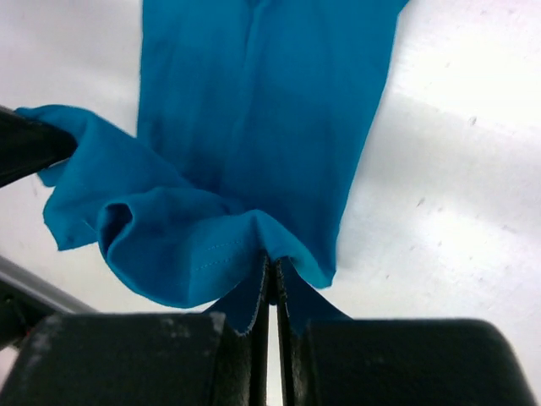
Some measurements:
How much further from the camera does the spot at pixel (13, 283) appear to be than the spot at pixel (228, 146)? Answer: Approximately 15.0 cm.
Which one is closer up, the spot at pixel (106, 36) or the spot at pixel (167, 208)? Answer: That would be the spot at pixel (167, 208).
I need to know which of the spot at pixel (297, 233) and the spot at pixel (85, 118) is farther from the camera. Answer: the spot at pixel (297, 233)
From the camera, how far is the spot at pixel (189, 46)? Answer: It's 26.6 cm away.
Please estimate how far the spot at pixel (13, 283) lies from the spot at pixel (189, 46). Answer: I'd say 39.0 cm.
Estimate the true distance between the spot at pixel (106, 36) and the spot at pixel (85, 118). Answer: I get 17.1 cm.
